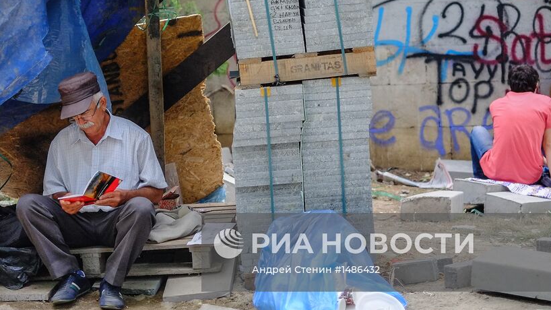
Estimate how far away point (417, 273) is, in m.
5.098
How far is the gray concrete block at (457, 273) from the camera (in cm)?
491.8
